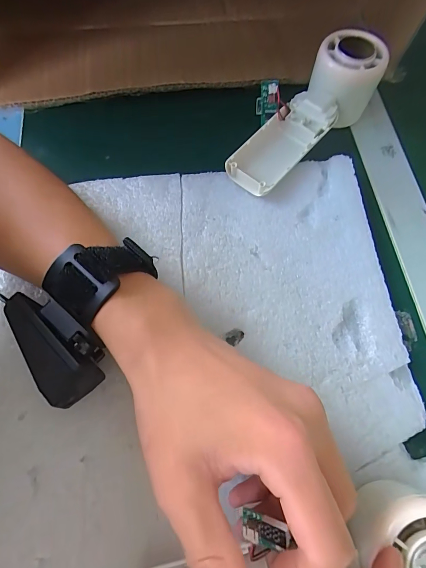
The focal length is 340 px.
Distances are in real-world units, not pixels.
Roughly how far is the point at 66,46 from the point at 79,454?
37.5 centimetres

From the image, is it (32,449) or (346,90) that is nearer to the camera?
(32,449)

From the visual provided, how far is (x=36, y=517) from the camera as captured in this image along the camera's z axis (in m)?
0.187

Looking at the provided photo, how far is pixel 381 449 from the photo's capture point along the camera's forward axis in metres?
0.203

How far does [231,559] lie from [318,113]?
29.9 centimetres

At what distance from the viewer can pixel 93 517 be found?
0.188 m

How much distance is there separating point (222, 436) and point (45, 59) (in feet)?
1.261

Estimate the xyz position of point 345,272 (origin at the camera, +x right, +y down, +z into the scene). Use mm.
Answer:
(97, -8, 245)

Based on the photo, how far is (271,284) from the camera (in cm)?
24.4

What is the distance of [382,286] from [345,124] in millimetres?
161

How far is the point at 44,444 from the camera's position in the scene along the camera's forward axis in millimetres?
200

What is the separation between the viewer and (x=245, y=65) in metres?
0.357

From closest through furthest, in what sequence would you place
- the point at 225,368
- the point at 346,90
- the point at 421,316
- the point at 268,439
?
the point at 268,439 < the point at 225,368 < the point at 421,316 < the point at 346,90

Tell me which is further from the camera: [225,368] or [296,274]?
[296,274]

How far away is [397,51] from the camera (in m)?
0.314

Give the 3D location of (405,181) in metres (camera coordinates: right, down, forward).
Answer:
(0.168, -0.090, 0.294)

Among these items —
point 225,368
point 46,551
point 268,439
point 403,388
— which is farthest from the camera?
point 403,388

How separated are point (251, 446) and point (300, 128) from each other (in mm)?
255

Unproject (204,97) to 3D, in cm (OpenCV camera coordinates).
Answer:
(-0.8, -17.9, 32.3)

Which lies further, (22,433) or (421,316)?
(421,316)

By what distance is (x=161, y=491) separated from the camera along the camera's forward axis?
0.130m

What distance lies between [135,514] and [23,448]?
0.076 m

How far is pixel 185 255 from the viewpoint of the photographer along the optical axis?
9.71 inches
